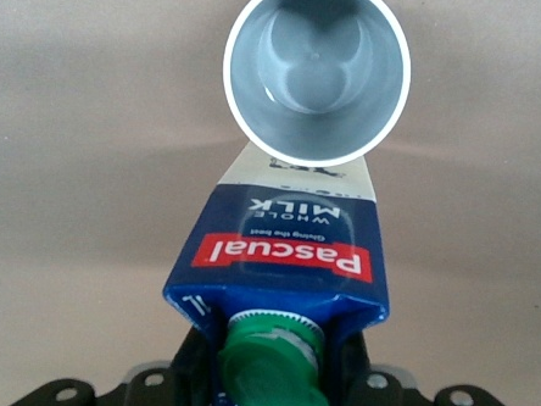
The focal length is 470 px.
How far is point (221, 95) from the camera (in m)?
0.303
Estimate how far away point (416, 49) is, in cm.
29.0
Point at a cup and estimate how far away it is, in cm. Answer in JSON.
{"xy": [316, 66], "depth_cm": 29.5}
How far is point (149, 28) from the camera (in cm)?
29.0
